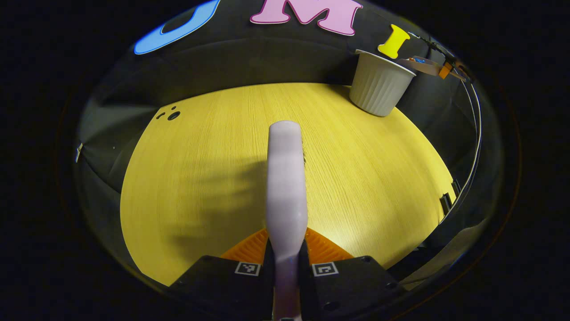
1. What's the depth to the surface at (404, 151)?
12.3in
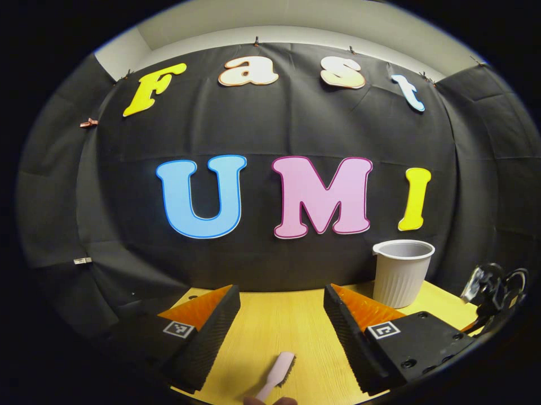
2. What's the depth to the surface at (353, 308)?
3.6in
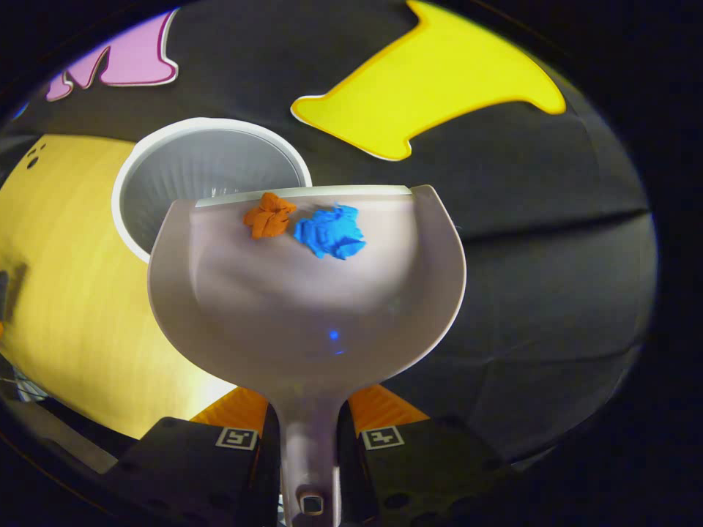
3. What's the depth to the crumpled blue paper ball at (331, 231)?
6.3in
